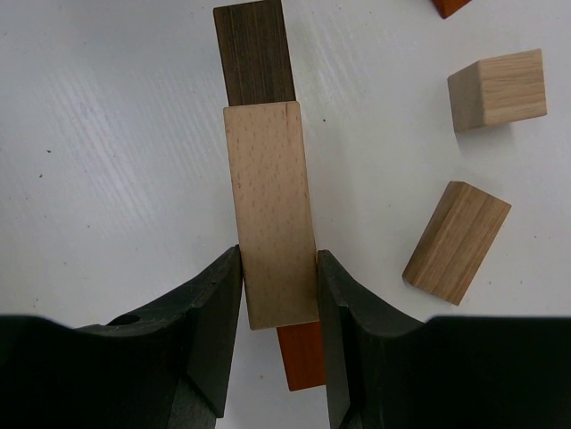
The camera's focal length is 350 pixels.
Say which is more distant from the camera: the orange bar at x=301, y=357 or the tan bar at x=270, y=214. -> the orange bar
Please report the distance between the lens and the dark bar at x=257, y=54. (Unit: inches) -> 5.9 in
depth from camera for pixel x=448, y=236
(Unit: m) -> 0.178 m
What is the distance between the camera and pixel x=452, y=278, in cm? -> 18.1 cm
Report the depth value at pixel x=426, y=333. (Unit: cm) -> 3.5 cm
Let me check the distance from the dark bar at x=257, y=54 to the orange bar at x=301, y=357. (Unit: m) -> 0.140 m
